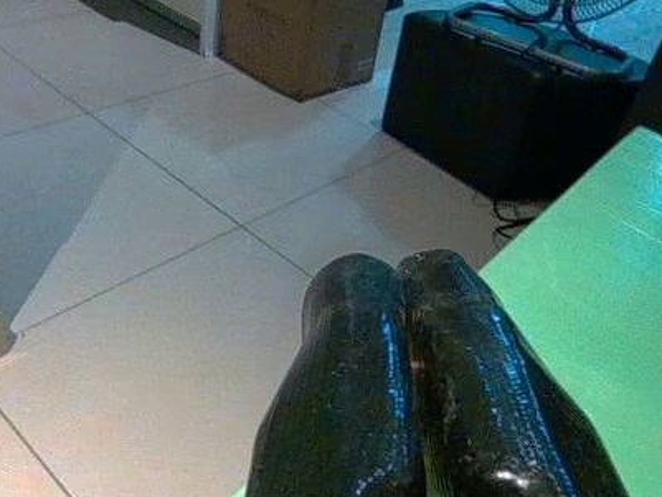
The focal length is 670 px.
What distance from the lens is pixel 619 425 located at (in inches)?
12.63

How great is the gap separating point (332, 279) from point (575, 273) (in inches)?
13.99

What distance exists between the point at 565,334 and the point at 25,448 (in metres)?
0.800

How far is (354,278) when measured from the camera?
0.083m

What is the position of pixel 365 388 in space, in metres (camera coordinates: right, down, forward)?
(0.003, 0.013, 0.064)

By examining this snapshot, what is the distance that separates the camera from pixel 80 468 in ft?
2.940

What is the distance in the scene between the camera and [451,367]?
0.069 meters

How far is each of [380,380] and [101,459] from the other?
0.941 m

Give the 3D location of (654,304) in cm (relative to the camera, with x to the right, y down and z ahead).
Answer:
(19.5, 3.4, 39.6)

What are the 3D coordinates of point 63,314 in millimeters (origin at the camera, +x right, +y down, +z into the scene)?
(-429, 106, 1077)

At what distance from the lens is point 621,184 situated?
49.8 cm

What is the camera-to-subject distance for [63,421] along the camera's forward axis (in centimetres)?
94.3

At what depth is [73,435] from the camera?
3.050 feet

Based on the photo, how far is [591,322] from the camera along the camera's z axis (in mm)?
375

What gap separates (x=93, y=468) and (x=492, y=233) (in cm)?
85.5

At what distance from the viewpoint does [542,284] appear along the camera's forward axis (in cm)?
39.4
